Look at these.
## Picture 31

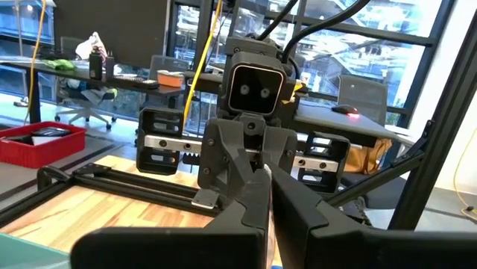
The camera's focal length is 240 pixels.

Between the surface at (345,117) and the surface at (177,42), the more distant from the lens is the surface at (177,42).
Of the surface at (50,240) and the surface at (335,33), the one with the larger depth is the surface at (335,33).
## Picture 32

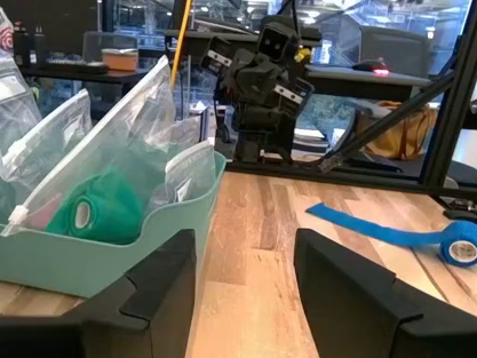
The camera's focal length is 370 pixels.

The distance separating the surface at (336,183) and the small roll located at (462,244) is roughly 27.5 cm.
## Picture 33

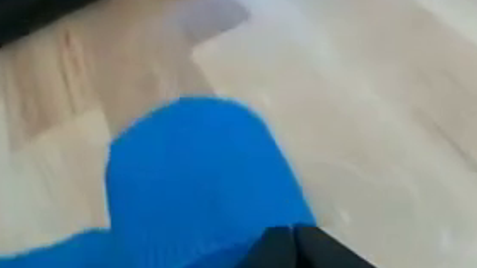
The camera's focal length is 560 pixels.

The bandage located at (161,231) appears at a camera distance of 12.5 cm.
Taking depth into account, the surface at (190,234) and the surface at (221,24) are 15.4 cm apart.
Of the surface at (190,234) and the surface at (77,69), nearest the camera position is the surface at (190,234).
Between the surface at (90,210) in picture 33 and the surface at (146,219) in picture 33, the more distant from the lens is the surface at (90,210) in picture 33.
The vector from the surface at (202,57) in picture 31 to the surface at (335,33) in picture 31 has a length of 263.8 cm.
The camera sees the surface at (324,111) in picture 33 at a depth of 20.7 cm.
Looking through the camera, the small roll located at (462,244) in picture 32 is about 50.6 cm away.
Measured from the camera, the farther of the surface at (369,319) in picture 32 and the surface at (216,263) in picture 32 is the surface at (216,263) in picture 32.
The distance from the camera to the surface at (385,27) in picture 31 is 281.3 cm.
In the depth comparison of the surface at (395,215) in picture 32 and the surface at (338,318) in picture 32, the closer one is the surface at (338,318) in picture 32.
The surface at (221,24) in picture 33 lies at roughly 25.7 cm from the camera.
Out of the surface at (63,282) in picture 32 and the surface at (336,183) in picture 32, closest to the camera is the surface at (63,282) in picture 32.
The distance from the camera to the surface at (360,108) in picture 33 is 20.4 cm.
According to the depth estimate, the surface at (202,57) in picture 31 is 83.3 cm from the camera.
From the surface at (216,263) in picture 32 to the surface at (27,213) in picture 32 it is 20.7 cm.
